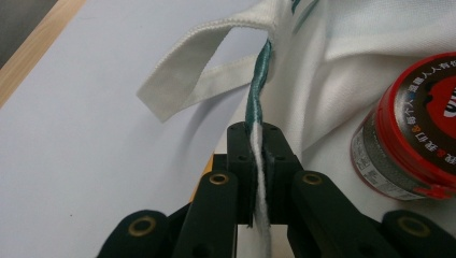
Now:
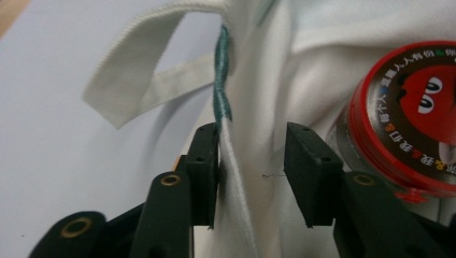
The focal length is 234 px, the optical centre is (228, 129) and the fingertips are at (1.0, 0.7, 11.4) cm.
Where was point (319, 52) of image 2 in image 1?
[351, 59]
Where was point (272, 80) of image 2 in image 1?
[304, 85]
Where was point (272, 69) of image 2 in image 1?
[305, 76]
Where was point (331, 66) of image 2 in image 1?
[362, 72]
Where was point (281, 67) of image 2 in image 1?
[313, 73]
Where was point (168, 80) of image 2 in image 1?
[205, 80]
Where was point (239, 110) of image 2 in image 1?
[270, 112]
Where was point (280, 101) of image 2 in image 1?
[310, 105]
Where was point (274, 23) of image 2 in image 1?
[310, 32]
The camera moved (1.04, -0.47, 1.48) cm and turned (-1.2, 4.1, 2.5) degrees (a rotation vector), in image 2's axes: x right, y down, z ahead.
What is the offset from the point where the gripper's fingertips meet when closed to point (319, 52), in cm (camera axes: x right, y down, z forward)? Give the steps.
Same point in image 1: (351, 59)
Lens distortion: small
Without the rotation = (351, 59) rotated by (1.2, -4.1, -2.5) degrees = (328, 51)
Shift in x = 328 − 319 = 9 px, too small to triangulate
Depth ≈ 13.4 cm
Right of the camera = (x − centre x) × depth ÷ focal length = (319 − 228) × 13.4 ÷ 234 = 5.2 cm
Down from the camera = (y − centre y) × depth ÷ focal length = (52 − 129) × 13.4 ÷ 234 = -4.4 cm
Offset = (right, down, depth) − fingertips = (5.2, -4.4, 13.4) − (1.0, 0.7, 11.4) = (4.2, -5.1, 2.0) cm
Would closing now pinch that exact spot? no
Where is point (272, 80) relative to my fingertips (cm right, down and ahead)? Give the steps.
Same point in image 1: (304, 85)
Lens distortion: small
Without the rotation = (304, 85) rotated by (1.2, -4.1, -2.5) degrees = (284, 78)
Shift in x = 284 − 272 = 12 px
Pixels from centre = 284 − 228 = 56 px
Depth = (focal length × move right − pixels from centre × move ahead) ÷ shift = (234 × 1.04 − 56 × 1.48) ÷ 12 = (243.36 − 82.88) ÷ 12 = 160.48 ÷ 12 = 13.4 cm
Right of the camera = (x − centre x) × depth ÷ focal length = (272 − 228) × 13.4 ÷ 234 = 2.5 cm
Down from the camera = (y − centre y) × depth ÷ focal length = (80 − 129) × 13.4 ÷ 234 = -2.8 cm
Offset = (right, down, depth) − fingertips = (2.5, -2.8, 13.4) − (1.0, 0.7, 11.4) = (1.5, -3.5, 2.0) cm
Would closing now pinch that exact spot? no
